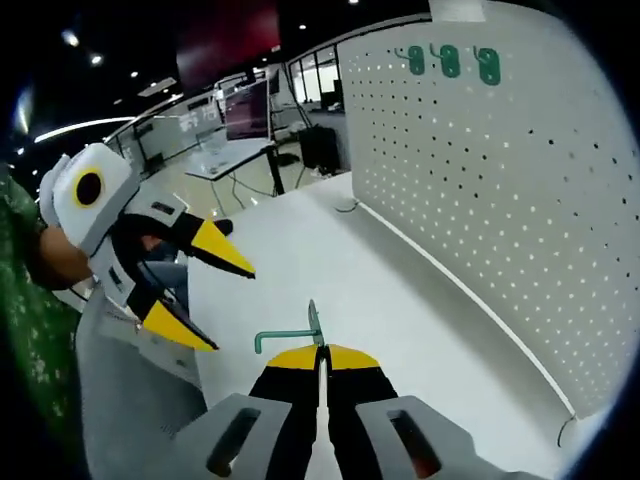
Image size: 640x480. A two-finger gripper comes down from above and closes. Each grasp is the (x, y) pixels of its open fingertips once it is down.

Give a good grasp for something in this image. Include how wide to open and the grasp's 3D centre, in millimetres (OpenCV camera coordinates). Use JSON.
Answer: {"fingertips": [[277, 330], [291, 365]], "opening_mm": 35, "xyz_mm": [-32, 82, 159]}

